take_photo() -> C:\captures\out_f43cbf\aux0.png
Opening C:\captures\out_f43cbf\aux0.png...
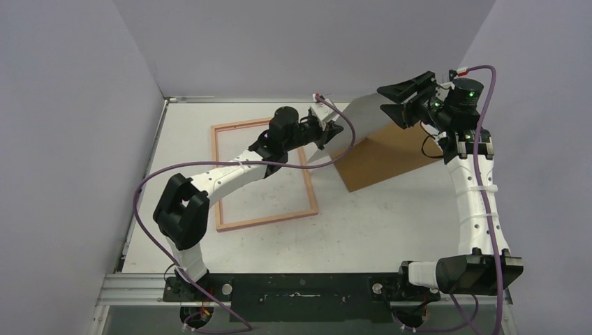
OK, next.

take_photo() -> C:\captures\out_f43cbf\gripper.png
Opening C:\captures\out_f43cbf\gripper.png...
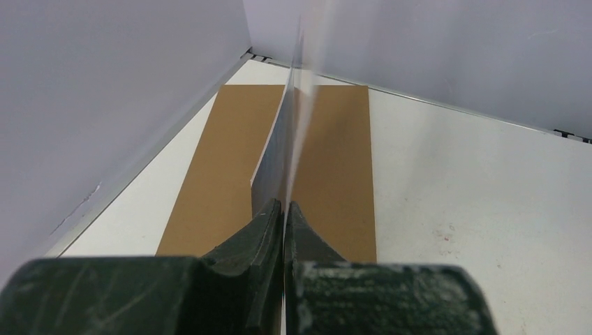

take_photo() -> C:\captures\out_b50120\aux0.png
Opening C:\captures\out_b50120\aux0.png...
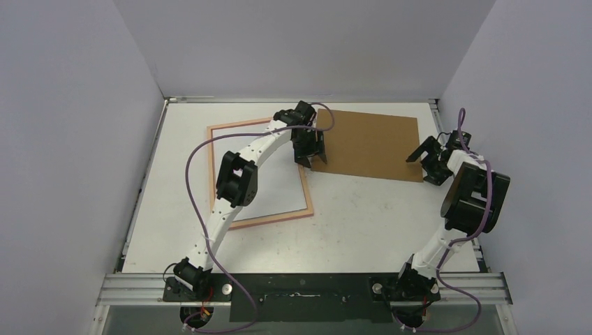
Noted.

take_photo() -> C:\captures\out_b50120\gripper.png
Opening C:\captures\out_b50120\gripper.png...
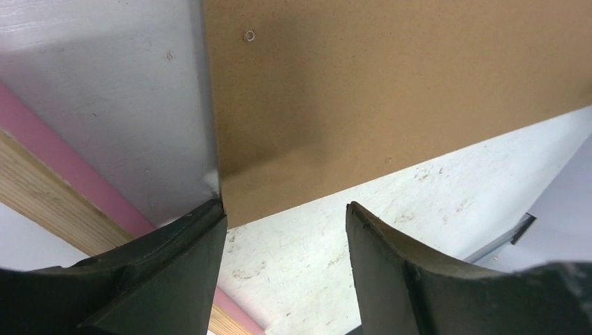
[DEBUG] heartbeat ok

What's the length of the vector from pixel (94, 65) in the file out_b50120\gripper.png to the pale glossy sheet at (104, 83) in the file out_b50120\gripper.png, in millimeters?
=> 6 millimetres
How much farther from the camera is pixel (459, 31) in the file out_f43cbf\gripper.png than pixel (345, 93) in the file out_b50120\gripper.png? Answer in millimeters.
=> 355 millimetres
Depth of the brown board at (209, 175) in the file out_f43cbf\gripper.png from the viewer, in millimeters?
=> 498 millimetres
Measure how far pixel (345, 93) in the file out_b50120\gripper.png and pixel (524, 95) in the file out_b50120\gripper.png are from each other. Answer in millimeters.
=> 184 millimetres
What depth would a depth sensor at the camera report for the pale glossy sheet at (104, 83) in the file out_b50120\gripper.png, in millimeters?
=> 92 millimetres
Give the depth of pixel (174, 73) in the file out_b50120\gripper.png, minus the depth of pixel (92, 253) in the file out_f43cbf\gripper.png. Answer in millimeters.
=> -333 millimetres
